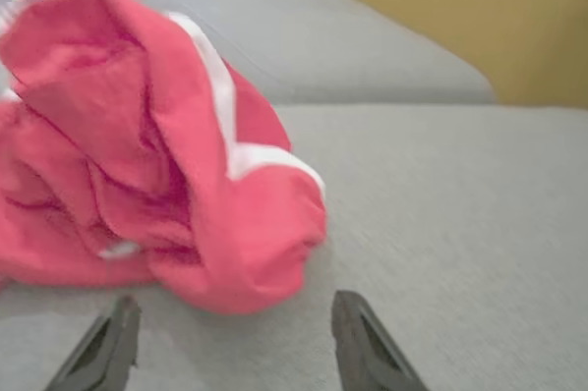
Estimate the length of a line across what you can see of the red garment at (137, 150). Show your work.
Real size ≈ 14.6 cm
Edge pixels: (127, 283), (148, 8)
Size in the image = √((148 - 127)² + (283 - 8)²) = 276 px
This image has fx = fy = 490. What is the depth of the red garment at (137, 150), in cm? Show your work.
Depth = focal length × real size / size in the image = 490 × 14.6 / 276 = 25.9 cm
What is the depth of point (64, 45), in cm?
24.9
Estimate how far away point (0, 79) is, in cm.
132.0
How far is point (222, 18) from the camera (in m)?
0.88
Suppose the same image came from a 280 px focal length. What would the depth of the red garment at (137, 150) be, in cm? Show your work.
Depth = focal length × real size / size in the image = 280 × 14.6 / 276 = 14.8 cm
